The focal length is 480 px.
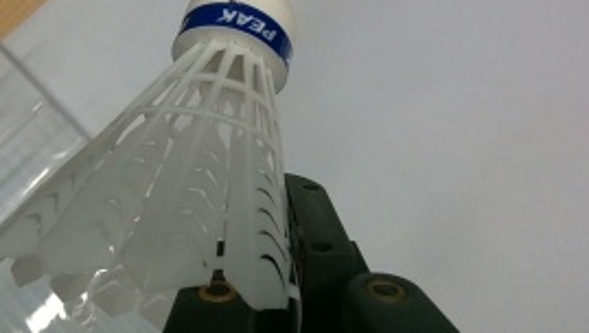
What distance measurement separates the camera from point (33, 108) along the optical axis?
29.9cm

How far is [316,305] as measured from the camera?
0.078 meters

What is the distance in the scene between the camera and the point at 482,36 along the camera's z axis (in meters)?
0.321

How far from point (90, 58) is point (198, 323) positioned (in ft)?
0.950

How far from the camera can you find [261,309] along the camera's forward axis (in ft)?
0.243

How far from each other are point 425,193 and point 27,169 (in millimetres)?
249

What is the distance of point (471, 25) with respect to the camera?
32.3cm

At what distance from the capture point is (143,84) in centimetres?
30.3

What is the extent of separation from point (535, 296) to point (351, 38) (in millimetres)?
185

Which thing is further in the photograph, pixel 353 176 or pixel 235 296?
pixel 353 176

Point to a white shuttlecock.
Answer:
(198, 169)

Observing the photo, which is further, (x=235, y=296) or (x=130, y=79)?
(x=130, y=79)

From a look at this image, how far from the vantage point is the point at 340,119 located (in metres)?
0.300

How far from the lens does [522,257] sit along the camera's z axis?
0.919ft

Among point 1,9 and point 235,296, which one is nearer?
point 235,296

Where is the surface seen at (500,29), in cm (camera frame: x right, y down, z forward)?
(12.6, -8.5, 32.2)

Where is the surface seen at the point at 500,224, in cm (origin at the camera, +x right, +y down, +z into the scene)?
(11.5, 3.4, 28.5)
